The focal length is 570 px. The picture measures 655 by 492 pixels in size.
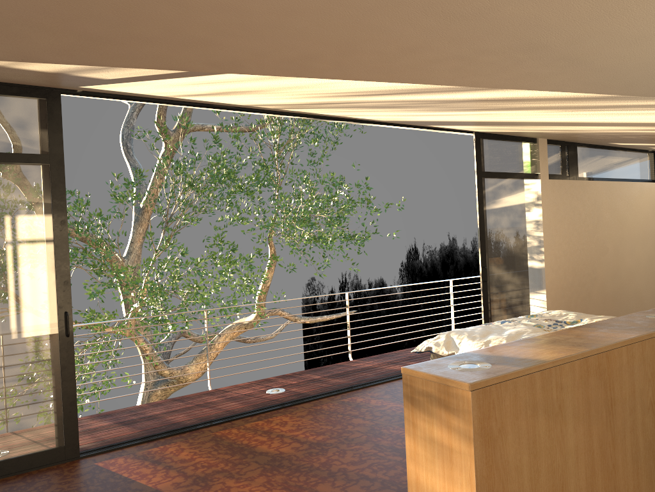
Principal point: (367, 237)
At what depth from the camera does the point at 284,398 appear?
16.4ft

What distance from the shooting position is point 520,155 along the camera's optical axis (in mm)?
6663

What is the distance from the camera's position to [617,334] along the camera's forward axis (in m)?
2.23

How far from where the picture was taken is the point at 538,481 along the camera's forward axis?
5.88 ft

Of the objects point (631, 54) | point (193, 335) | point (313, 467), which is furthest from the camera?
point (193, 335)

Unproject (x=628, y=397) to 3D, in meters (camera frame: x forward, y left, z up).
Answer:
(2.12, -0.98, -0.60)

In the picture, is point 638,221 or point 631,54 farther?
point 638,221

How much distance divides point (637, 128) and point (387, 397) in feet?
10.3

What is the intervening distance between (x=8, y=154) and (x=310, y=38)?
8.05 ft

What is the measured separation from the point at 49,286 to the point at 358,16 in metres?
2.87

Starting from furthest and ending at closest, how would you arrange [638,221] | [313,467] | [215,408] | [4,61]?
1. [638,221]
2. [215,408]
3. [313,467]
4. [4,61]

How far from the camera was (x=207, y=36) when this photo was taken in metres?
2.32

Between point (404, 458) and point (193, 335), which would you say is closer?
point (404, 458)

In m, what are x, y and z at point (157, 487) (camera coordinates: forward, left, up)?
(3.30, 1.23, -1.46)

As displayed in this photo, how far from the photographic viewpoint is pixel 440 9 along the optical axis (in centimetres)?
201

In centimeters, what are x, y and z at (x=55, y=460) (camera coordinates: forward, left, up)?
(373, 206, -147)

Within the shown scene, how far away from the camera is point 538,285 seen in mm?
6793

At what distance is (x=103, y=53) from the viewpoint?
2558 mm

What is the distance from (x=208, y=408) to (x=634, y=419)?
3630mm

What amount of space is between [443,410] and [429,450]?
0.52 feet

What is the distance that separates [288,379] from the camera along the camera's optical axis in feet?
18.5

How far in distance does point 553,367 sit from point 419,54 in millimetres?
1397

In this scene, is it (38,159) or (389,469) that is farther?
(38,159)
